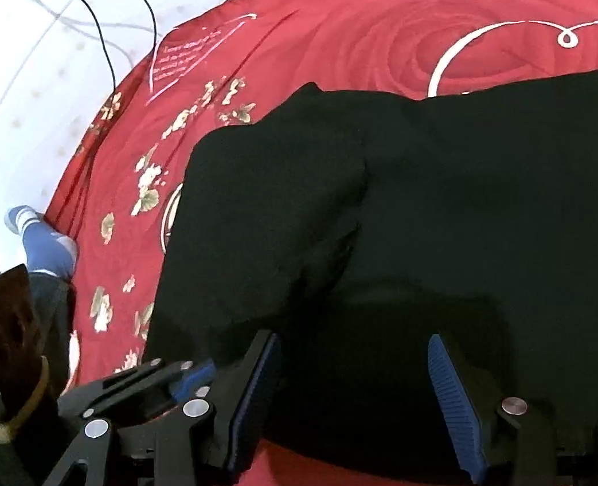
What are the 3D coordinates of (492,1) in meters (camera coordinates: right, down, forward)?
(0.144, -0.195, 0.198)

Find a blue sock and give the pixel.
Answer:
[42, 244]

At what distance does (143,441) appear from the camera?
0.233 feet

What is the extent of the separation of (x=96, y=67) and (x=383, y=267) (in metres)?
0.660

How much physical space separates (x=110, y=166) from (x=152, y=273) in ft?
0.964

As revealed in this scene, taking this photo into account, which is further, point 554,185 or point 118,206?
point 118,206

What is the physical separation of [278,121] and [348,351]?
16.4 centimetres

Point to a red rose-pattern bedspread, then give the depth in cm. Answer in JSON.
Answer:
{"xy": [412, 26], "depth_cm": 23.3}

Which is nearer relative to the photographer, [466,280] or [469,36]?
[466,280]

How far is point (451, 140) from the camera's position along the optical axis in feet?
0.538

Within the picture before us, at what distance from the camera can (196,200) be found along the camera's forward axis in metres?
0.252

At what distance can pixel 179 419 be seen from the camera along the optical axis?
7.4cm

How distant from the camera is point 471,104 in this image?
16.2 cm

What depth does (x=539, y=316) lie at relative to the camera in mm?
114

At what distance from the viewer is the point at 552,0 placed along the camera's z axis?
168mm

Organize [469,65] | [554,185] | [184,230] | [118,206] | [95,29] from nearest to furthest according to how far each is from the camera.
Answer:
[554,185]
[469,65]
[184,230]
[118,206]
[95,29]

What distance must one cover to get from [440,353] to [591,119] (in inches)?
5.41

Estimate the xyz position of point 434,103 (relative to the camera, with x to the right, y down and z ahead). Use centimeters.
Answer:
(7.4, -7.9, 17.5)

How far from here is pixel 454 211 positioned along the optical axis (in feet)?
0.502
